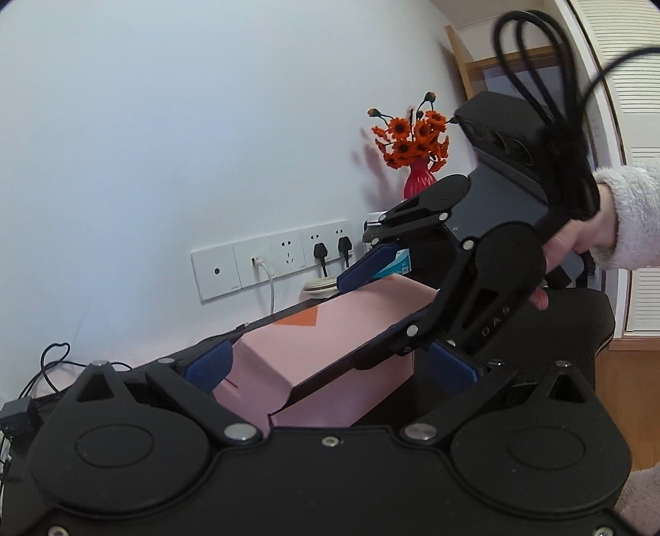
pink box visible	YES.
